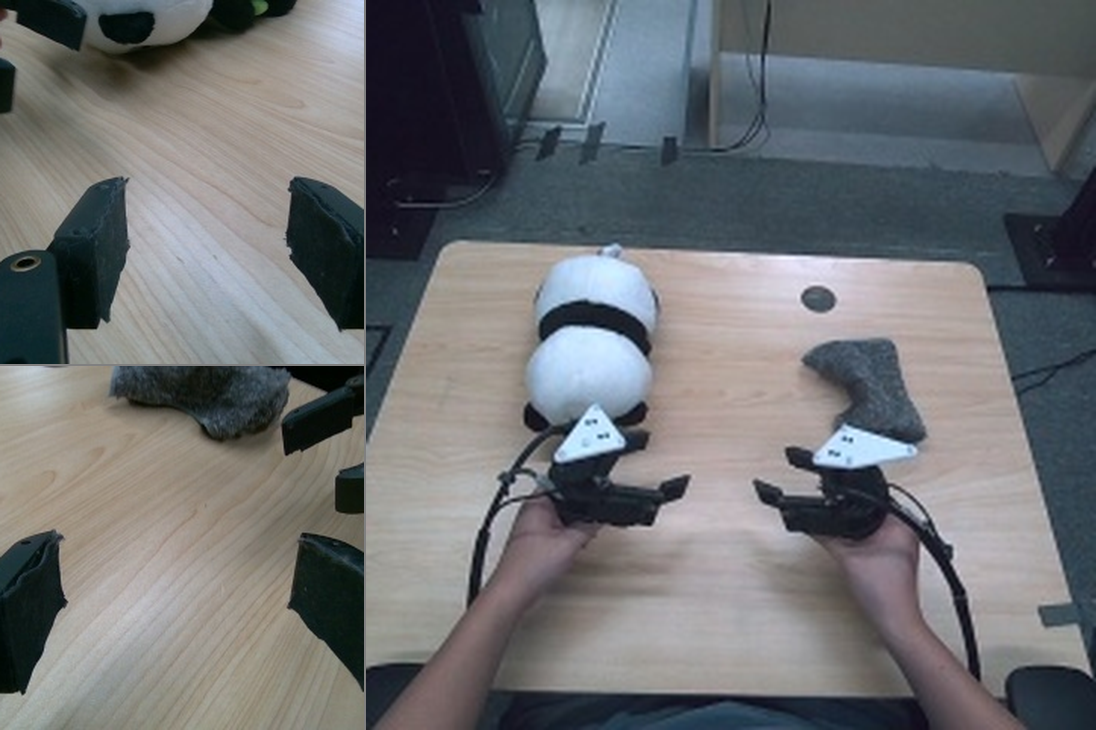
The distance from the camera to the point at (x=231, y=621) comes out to 7.1 inches.
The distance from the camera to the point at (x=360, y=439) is 14.6 inches.
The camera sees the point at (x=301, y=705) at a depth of 6.3 inches.
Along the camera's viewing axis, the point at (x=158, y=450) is 10.8 inches out.
